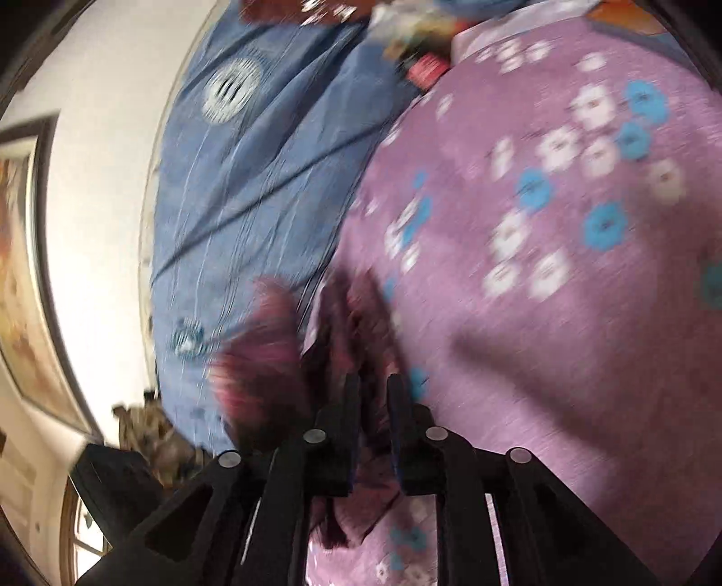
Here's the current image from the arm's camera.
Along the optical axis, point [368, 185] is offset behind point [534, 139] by twenty-three centimetres.
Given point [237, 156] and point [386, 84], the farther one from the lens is point [237, 156].
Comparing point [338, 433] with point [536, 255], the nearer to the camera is point [338, 433].
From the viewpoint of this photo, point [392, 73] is thirty centimetres away.
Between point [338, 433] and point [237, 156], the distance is forty-three centimetres.
